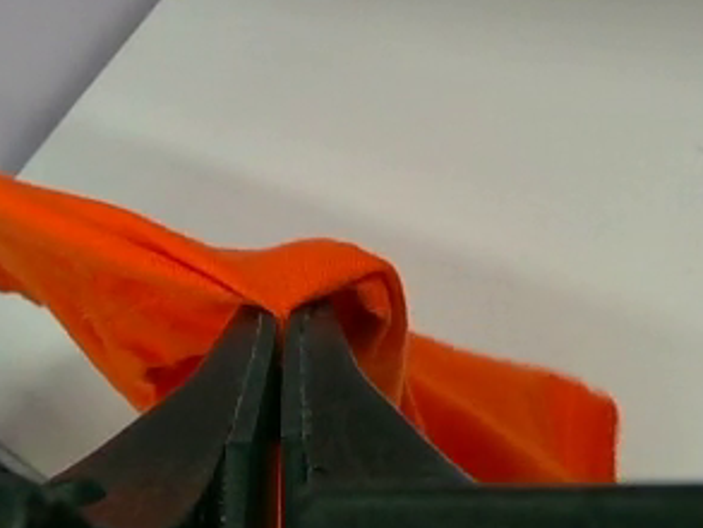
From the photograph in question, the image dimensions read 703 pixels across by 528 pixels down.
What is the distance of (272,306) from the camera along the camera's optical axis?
0.134 metres

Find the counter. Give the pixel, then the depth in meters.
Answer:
(632, 128), 0.743 meters

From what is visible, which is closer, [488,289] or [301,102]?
[488,289]

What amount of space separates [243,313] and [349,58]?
79.0 centimetres

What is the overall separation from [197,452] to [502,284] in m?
0.637

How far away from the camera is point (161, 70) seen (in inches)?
38.74

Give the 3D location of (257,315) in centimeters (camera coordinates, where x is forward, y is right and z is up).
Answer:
(13.0, -1.3, -0.7)

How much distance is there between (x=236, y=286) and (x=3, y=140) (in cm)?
94.5

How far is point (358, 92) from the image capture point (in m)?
0.867

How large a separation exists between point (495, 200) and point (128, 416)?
33.9 cm

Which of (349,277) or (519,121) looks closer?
(349,277)

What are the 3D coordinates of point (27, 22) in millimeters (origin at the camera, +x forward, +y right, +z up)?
(974, -343, 255)

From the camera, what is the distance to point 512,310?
69.5cm

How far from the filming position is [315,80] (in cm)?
89.5

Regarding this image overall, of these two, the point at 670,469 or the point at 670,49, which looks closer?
the point at 670,469

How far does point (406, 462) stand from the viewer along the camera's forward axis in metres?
0.083

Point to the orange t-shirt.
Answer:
(32,234)

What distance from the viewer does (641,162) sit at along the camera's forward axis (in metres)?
0.724

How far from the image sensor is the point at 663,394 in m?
0.626
